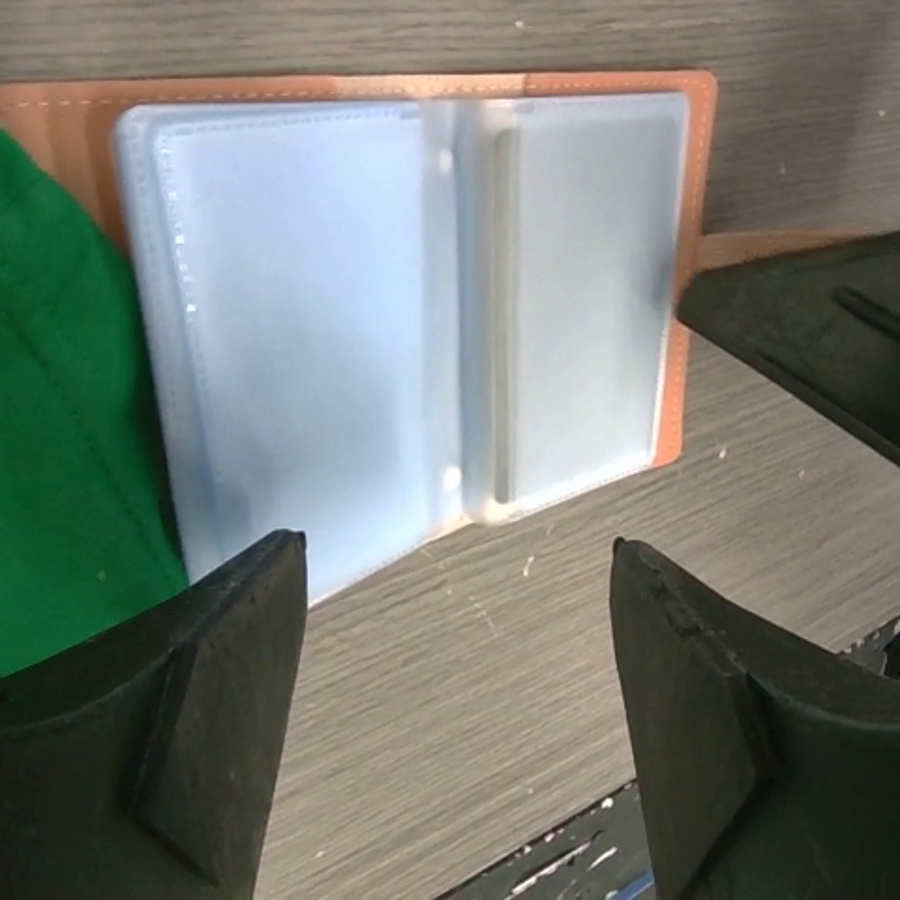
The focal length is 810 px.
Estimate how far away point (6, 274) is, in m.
0.128
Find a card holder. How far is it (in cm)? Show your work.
Location: (405, 254)
Endpoints: (401, 101), (411, 547)
Size in pixels = √((411 − 401)² + (547 − 101)²) = 446 px
Real size ≈ 9.6 cm
Depth = focal length × real size / size in pixels = 810 × 9.6 / 446 = 17.4 cm
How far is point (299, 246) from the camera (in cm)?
14.9
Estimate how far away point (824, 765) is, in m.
0.061
